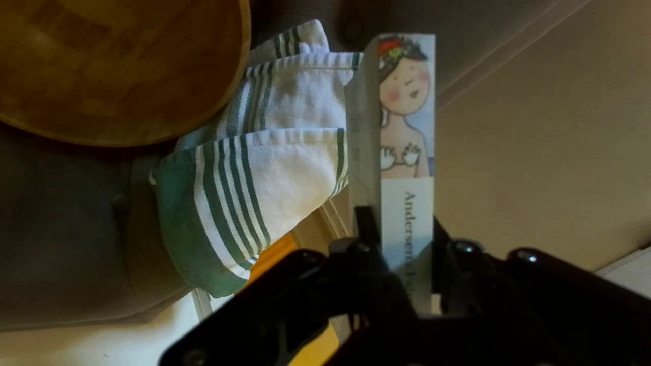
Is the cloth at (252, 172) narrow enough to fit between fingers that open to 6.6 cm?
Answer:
no
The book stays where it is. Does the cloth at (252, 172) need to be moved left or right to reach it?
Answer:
right
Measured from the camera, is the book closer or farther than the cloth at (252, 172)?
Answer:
closer
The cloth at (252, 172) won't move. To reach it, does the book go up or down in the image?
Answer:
down
